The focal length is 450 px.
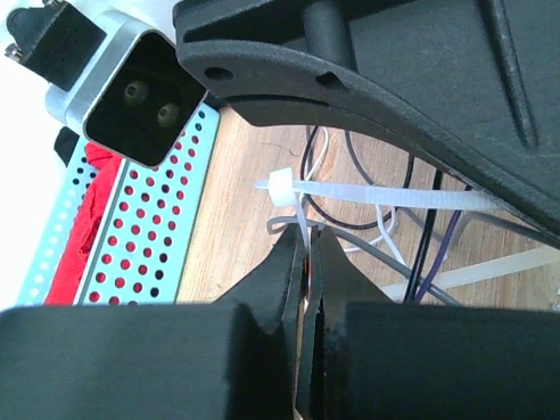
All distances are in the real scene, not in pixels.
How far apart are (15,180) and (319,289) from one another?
567 millimetres

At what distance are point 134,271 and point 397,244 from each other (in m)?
0.231

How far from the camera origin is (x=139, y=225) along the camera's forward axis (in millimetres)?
382

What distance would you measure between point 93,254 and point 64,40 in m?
0.246

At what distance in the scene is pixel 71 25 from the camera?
0.129m

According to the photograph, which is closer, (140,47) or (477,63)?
(477,63)

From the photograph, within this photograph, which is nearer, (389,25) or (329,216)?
(389,25)

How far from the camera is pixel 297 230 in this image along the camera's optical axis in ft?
0.454

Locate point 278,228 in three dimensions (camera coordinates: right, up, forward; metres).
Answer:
(-0.001, -0.013, 0.318)

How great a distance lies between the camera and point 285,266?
0.104 metres

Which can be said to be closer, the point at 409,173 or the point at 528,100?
the point at 528,100

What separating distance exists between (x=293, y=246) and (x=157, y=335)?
0.086 metres

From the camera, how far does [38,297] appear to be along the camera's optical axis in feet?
1.641

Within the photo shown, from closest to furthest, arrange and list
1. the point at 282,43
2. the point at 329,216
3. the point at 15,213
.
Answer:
1. the point at 282,43
2. the point at 329,216
3. the point at 15,213

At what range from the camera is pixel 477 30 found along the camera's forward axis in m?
0.096

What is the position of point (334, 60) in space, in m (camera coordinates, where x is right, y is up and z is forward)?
(0.012, 0.034, 0.099)

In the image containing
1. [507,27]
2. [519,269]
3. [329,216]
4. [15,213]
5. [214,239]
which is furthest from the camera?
[15,213]

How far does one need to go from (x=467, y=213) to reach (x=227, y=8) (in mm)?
151

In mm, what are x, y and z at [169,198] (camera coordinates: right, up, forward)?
(-99, 11, 406)

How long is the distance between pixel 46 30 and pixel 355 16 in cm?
8.7

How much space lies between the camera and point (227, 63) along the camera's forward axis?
0.108m

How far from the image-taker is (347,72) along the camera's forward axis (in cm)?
9.6

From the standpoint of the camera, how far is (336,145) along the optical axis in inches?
11.88
